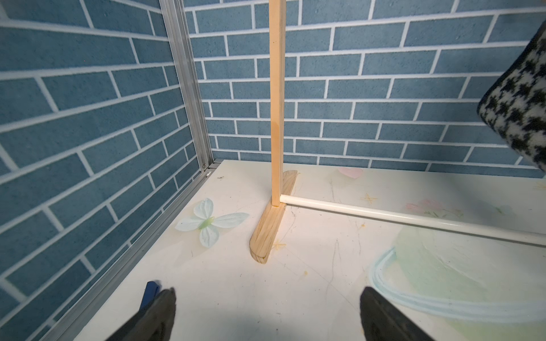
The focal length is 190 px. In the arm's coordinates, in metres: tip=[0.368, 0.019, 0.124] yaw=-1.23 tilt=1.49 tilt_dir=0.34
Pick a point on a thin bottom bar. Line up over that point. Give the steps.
Thin bottom bar: at (490, 232)
Spot straight below the gripper: below the image
Offset right in the image: about 0.313 m
Offset up in the image: about 0.137 m
Image right, in the arm's axes = (cos(yaw), sin(yaw)) = (cos(-1.23), sin(-1.23)) = (0.334, -0.942)
Image up, in the arm's axes = (-sin(yaw), cos(yaw)) = (0.942, 0.334)
Move = offset right * image right + offset up * image up = 0.313 * (0.334, -0.942) + 0.137 * (0.942, 0.334) = (0.234, -0.249) m
Target = tip + move = (0.368, 0.019) + (0.234, -0.249) = (0.602, -0.230) m
Length of the move = sqrt(0.234^2 + (-0.249)^2) = 0.342 m
Lined up before the move (within 0.02 m)? 0.342 >= 0.02, so no
